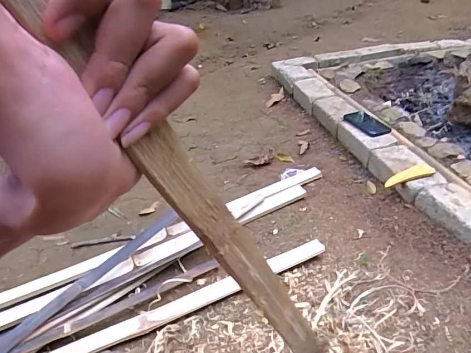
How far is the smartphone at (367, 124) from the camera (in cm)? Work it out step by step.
Edge pixels: (343, 116), (390, 131)
Physical size parallel to the image plane ~ 16.2 cm
Apparent size = sqrt((390 - 343)**2 + (131 - 116)**2) = 49 px
Focal length ~ 380 px
Depth = focal length * physical size / apparent size = 380 * 16.2 / 49 = 125.6 cm
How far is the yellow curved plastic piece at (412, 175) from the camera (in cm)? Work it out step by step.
Edge pixels: (384, 184), (435, 169)
Physical size parallel to the image plane ~ 13.3 cm
Apparent size = sqrt((435 - 384)**2 + (184 - 169)**2) = 53 px
Depth = focal length * physical size / apparent size = 380 * 13.3 / 53 = 95.4 cm
